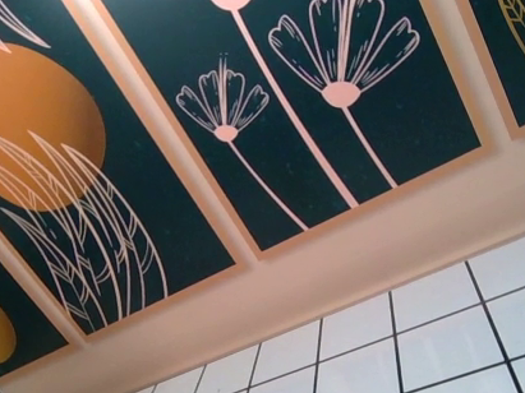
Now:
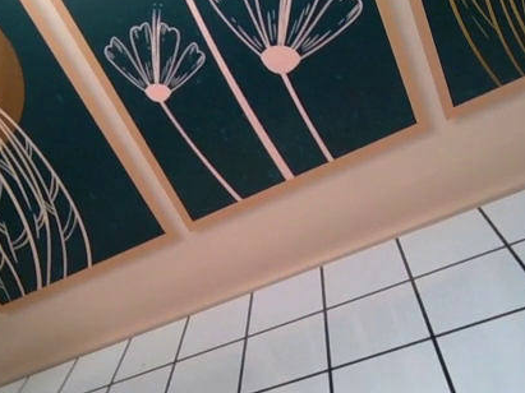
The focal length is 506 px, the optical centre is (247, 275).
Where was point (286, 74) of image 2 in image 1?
[347, 108]
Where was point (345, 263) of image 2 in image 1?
[414, 287]
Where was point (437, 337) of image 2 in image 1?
[512, 361]
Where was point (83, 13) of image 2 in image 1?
[157, 67]
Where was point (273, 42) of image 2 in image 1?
[334, 79]
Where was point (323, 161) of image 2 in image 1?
[387, 188]
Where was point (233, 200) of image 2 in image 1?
[299, 230]
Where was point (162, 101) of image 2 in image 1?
[230, 141]
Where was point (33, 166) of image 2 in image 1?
[114, 207]
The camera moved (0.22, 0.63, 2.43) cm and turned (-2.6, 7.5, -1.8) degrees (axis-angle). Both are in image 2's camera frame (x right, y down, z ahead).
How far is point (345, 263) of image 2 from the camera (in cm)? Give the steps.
In image 1: (414, 287)
Lens distortion: small
With the camera's turn undone = (414, 287) rotated by (2.6, -7.5, 1.8) degrees = (343, 268)
Parallax in y = 268 − 263 = 5 px, too small to triangulate
Depth by eye ≈ 63.2 cm
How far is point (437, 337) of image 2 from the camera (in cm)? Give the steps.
In image 1: (512, 361)
Lens distortion: small
With the camera's turn undone = (512, 361) rotated by (2.6, -7.5, 1.8) degrees = (429, 340)
Parallax in x = 429 − 437 = -8 px, too small to triangulate
Depth by eye ≈ 45.4 cm
